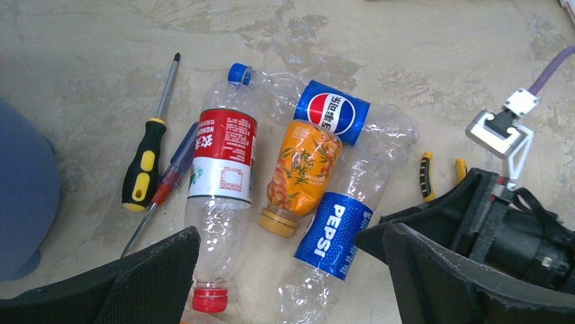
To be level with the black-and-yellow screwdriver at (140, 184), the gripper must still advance 12.4 cm.
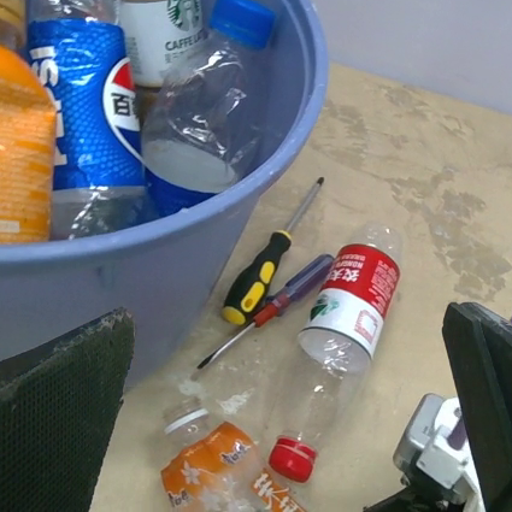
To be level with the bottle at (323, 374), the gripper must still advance 9.9 cm.
